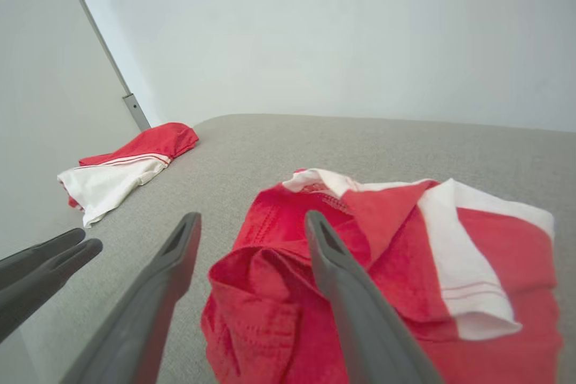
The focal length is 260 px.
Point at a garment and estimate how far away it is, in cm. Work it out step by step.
Location: (99, 182)
Edges: (68, 204), (184, 125)
Span in pixels = √((184 - 68)² + (204 - 125)²) = 140 px
True span ≈ 21.6 cm
Depth = focal length · true span / span in pixels = 260 · 21.6 / 140 = 40.1 cm
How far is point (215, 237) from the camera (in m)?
0.253
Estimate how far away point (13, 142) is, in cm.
78.6
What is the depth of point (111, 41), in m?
0.898
